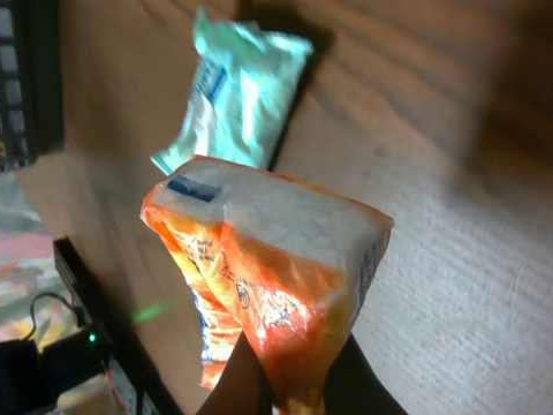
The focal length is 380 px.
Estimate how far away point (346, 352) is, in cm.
7.0
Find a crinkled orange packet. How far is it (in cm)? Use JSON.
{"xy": [277, 243], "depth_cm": 7.3}
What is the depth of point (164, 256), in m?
0.354
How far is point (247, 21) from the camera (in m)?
0.208
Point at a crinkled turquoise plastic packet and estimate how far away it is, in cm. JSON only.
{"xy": [254, 59], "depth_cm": 17.6}
